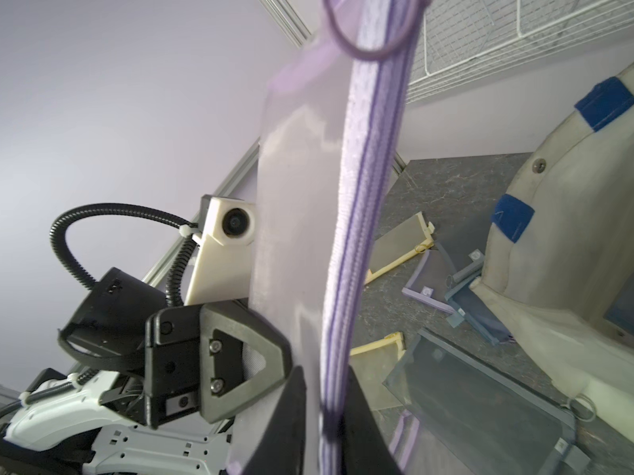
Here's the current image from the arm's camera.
[request] How far does the hand need to go straight ahead to be even with the off-white canvas bag located at (595, 206), in inches? Digits only.
[reply] 8.5
[request] What's the horizontal offset of the off-white canvas bag located at (595, 206) from the tool tip in this view, in inches? Digits only. Count right as positive.
[reply] 12.0
